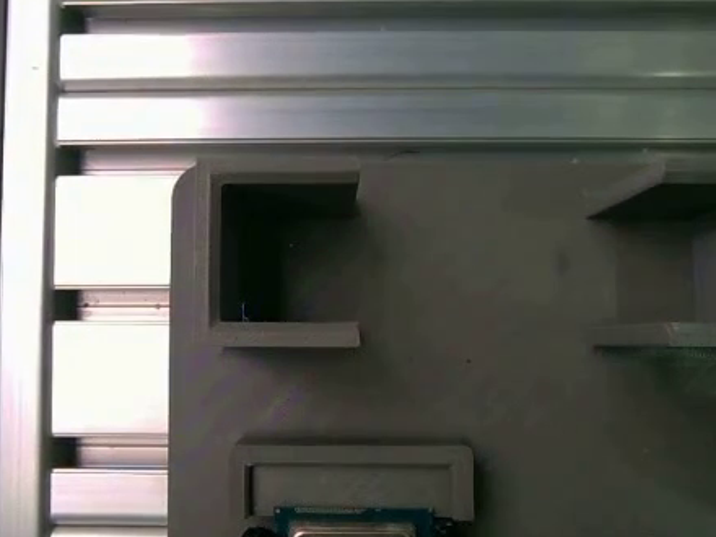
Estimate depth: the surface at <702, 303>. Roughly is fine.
About 17 centimetres
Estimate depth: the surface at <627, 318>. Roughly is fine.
About 17 centimetres
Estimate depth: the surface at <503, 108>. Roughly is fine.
About 18 centimetres
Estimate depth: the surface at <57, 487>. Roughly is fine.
About 17 centimetres
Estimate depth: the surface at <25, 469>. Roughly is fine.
About 17 centimetres
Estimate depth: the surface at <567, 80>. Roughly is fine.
About 18 centimetres
